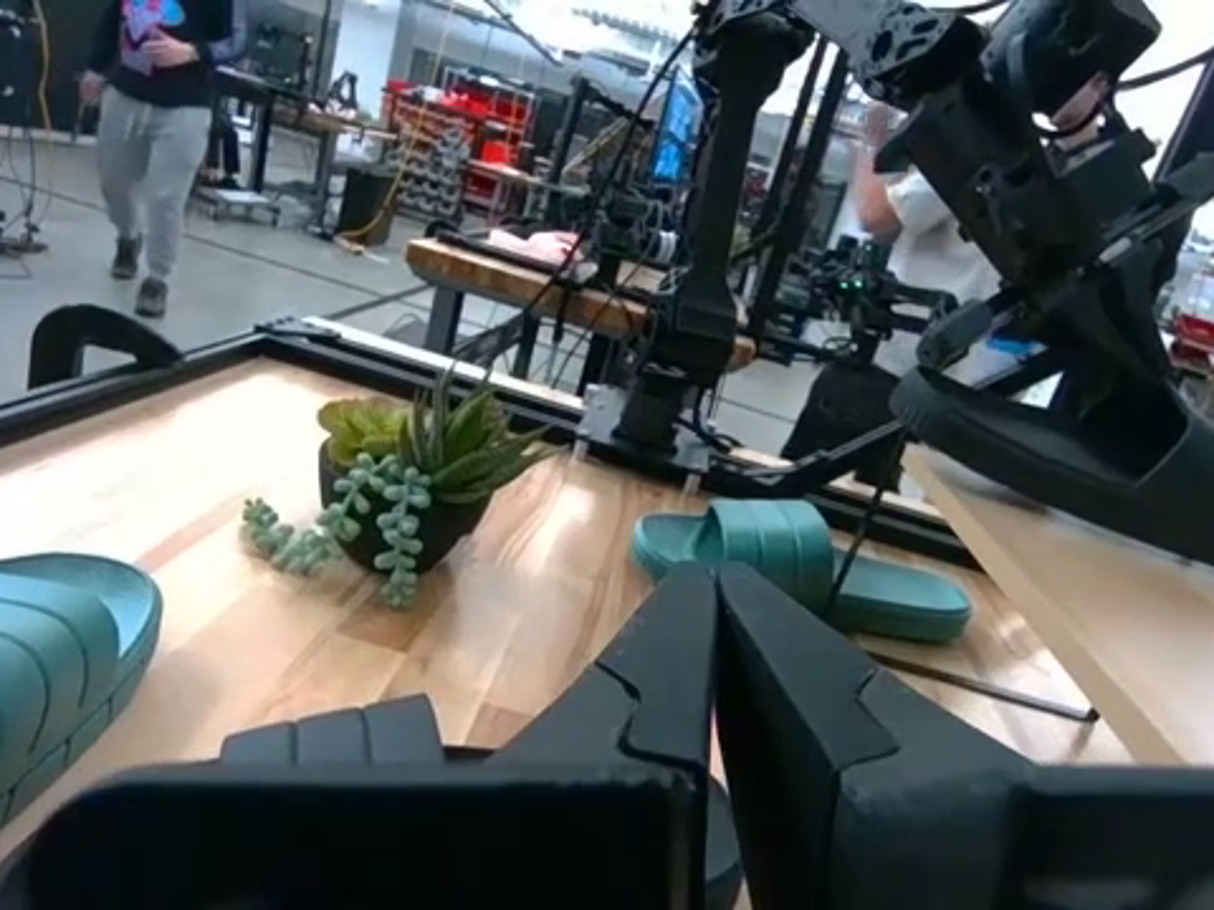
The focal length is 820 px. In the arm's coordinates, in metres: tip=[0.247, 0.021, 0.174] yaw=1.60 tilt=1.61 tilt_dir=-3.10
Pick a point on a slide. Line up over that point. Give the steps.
Slide: pixel (1152, 468)
Going straight down, the gripper lands: below the image
Offset right in the image ≈ 0.266 m
Offset up in the image ≈ 0.313 m
Image right, in the arm's axes = (cos(yaw), sin(yaw)) = (cos(1.60), sin(1.60)) = (-0.029, 1.000)
Image up, in the arm's axes = (-sin(yaw), cos(yaw)) = (-1.000, -0.029)
Move = offset right × image right + offset up × image up = 0.266 × (-0.029, 1.000) + 0.313 × (-1.000, -0.029) = (-0.321, 0.257) m
New position = tip + move = (0.247, 0.021) + (-0.321, 0.257) = (-0.074, 0.278) m
Length of the move = √((-0.321)² + 0.257²) = 0.411 m
Lined up already (within 0.02 m)? 0.411 ≥ 0.02, so no
